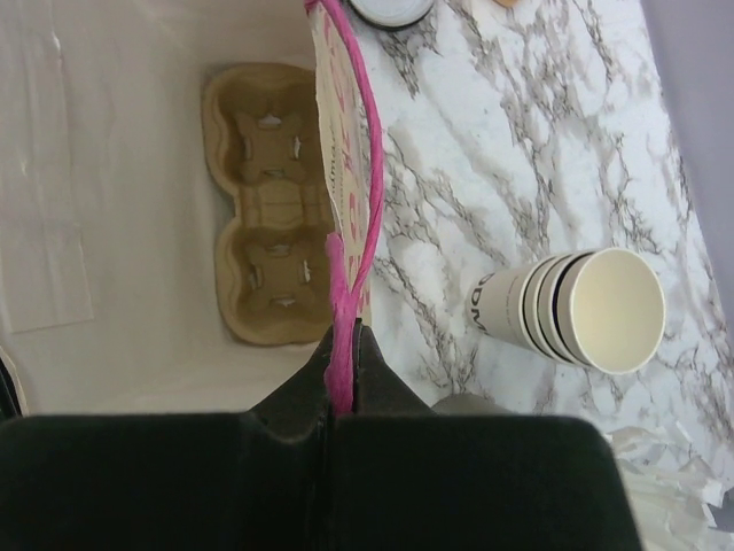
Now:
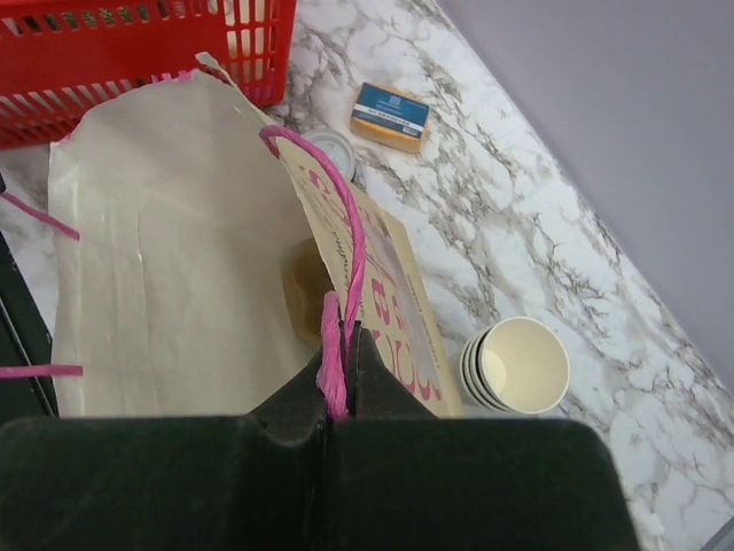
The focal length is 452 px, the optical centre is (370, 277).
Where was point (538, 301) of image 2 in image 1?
[593, 238]
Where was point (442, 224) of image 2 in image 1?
[514, 112]
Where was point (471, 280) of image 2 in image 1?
[530, 193]
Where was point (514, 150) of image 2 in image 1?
[620, 47]
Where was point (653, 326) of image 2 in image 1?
[697, 300]
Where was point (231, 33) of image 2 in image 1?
out of view
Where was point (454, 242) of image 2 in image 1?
[523, 140]
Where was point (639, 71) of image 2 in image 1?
out of view
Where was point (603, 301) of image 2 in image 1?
[658, 258]
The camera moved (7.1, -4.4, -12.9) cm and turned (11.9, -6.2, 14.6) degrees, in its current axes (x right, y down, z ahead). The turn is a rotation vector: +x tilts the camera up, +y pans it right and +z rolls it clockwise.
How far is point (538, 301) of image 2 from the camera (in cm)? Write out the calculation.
Same point in image 1: (593, 238)
Lens distortion: small
Without the rotation = (593, 238) rotated by (-11.9, 6.2, -14.6) degrees = (648, 267)
Disparity in x = 648 - 538 = 110 px
Pixels from centre = 648 - 370 = 278 px
Depth = (focal length · move right - pixels from centre · move ahead) / disparity = (452 · 7.1 - 278 · (-12.9)) / 110 = (3209.2 - (-3586.2)) / 110 = 6795.4 / 110 = 61.8 cm
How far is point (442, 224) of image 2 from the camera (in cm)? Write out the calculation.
Same point in image 1: (514, 112)
Lens distortion: small
Without the rotation = (514, 112) rotated by (-11.9, 6.2, -14.6) degrees = (525, 172)
Disparity in x = 525 - 442 = 83 px
Pixels from centre = 525 - 370 = 155 px
Depth = (focal length · move right - pixels from centre · move ahead) / disparity = (452 · 7.1 - 155 · (-12.9)) / 83 = (3209.2 - (-1999.5)) / 83 = 5208.7 / 83 = 62.8 cm
